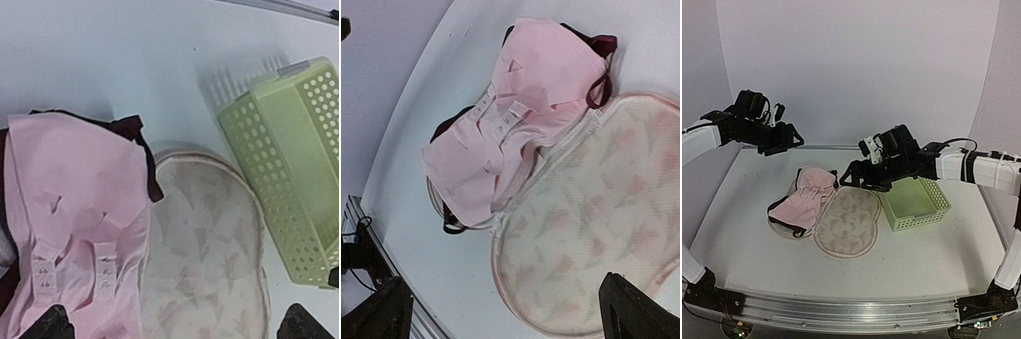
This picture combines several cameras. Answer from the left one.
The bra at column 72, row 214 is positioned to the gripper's left.
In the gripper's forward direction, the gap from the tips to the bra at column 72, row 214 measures 16.8 centimeters.
